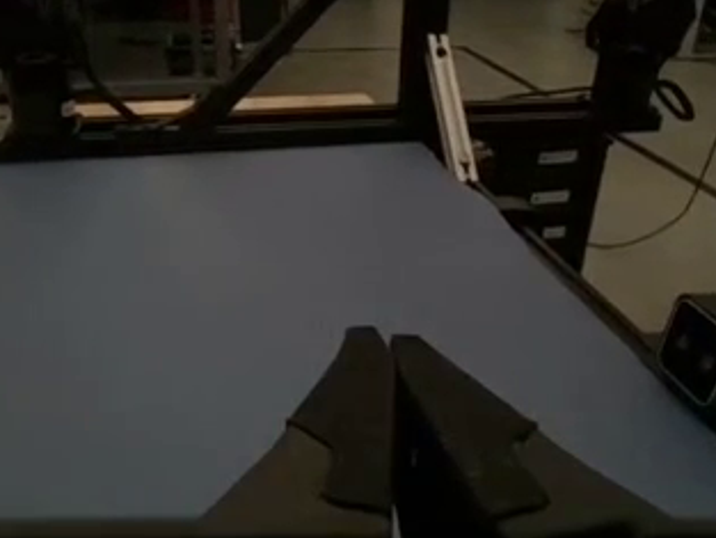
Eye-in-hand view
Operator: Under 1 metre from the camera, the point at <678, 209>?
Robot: no
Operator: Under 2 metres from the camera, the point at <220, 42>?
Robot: no
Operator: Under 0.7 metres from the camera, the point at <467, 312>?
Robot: yes
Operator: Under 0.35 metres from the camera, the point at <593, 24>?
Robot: no
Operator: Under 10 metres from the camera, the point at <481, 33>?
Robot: yes
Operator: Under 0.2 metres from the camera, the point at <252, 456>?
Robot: no
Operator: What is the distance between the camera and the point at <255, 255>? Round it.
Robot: roughly 0.52 metres
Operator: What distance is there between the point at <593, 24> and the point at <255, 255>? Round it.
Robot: roughly 0.51 metres
